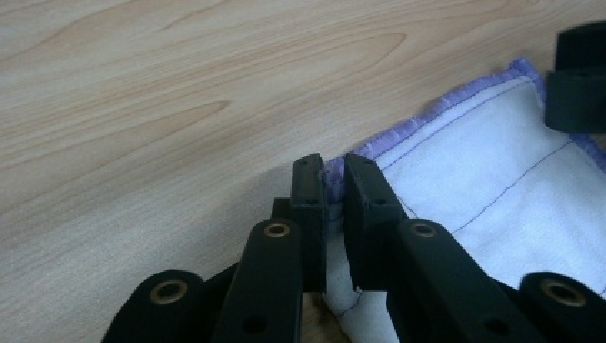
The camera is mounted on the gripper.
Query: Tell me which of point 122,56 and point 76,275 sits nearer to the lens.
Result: Point 76,275.
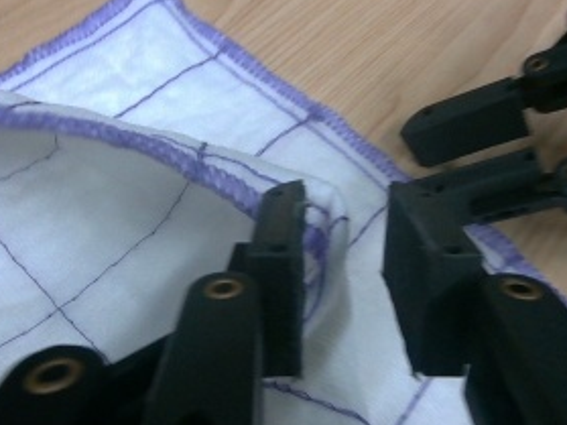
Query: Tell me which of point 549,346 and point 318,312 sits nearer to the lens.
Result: Point 549,346.
